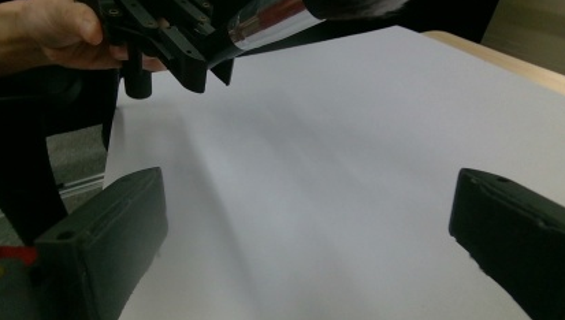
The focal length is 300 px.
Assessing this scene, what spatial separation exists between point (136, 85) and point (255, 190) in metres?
0.148

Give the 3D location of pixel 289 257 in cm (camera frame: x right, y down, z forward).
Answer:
(0.5, 6.8, 20.6)

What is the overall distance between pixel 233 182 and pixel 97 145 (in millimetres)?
1419

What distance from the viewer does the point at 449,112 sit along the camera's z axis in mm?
325

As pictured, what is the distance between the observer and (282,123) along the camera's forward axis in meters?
0.330

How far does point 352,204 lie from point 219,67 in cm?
14.3

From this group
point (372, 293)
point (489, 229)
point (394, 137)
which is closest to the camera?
point (489, 229)

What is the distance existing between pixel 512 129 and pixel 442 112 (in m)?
0.065

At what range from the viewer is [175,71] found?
17.9 centimetres

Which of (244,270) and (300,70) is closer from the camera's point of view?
(244,270)

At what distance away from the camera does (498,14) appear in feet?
4.346

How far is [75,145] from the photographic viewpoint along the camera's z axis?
1.421 m

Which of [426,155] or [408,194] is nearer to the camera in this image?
[408,194]

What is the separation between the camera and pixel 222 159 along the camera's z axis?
0.953 feet

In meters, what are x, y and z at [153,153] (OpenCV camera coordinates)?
(-0.132, -0.006, 0.304)

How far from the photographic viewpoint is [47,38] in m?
0.229

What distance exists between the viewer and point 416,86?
373mm

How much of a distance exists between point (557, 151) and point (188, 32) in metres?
0.332

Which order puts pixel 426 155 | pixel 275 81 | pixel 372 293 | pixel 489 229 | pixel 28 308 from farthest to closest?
pixel 275 81, pixel 426 155, pixel 372 293, pixel 489 229, pixel 28 308

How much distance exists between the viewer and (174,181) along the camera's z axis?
10.69 inches

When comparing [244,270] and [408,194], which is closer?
[244,270]

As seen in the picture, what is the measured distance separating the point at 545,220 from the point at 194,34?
20.8 cm

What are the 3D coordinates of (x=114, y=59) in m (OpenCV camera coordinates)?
(-0.148, -0.088, 0.258)
